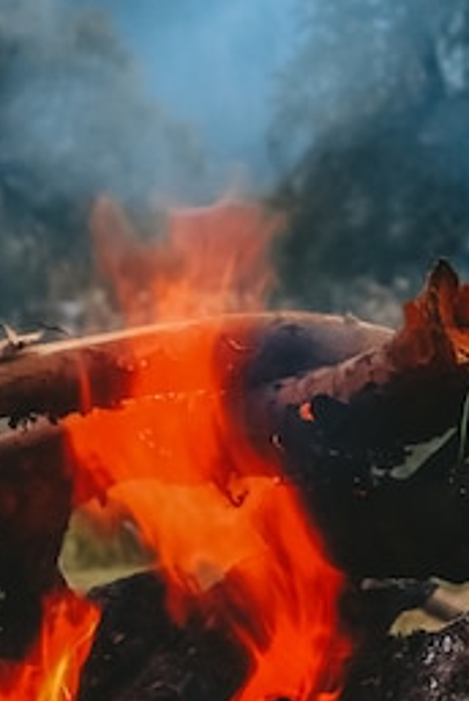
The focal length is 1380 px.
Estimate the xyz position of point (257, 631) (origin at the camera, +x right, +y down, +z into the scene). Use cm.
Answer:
(6, 72, 362)

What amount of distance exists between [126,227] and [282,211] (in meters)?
1.54

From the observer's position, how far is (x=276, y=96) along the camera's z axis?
1418 centimetres

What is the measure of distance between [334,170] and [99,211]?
8.95 ft

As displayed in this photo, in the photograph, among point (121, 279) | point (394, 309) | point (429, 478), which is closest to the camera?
point (429, 478)

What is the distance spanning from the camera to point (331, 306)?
12798 millimetres

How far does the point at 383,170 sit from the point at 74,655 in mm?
10229

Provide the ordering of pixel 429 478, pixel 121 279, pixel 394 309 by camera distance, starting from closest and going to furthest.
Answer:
pixel 429 478 → pixel 121 279 → pixel 394 309

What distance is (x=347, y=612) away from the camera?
147 inches

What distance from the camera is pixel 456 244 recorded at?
525 inches

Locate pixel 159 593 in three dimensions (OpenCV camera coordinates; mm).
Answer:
(-207, 661, 3793)

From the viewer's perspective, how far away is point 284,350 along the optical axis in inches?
146

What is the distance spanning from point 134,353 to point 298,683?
37.3 inches

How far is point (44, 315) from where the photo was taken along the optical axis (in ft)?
44.7

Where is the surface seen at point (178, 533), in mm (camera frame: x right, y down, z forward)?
(-159, 514, 3913)

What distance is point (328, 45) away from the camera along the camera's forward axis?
14.1m

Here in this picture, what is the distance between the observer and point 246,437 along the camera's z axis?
365cm

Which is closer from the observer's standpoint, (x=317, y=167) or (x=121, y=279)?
(x=121, y=279)

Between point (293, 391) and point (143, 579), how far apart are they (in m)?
0.75

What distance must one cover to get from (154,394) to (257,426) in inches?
12.3

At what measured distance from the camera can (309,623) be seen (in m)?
3.70

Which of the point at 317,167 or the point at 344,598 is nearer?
the point at 344,598
